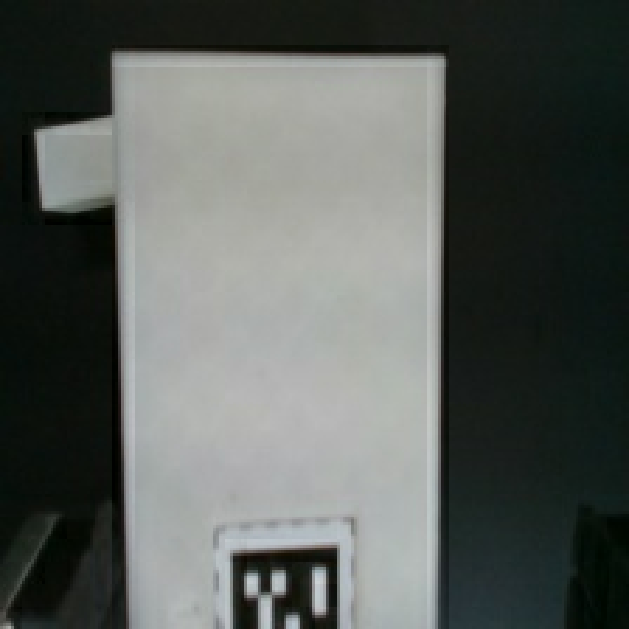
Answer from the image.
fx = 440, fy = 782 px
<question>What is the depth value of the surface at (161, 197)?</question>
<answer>The depth is 3.0 inches.</answer>
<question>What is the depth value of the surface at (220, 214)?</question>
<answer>The depth is 3.0 inches.</answer>
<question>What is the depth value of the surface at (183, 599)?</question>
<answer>The depth is 3.1 inches.</answer>
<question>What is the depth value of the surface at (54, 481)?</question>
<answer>The depth is 9.5 inches.</answer>
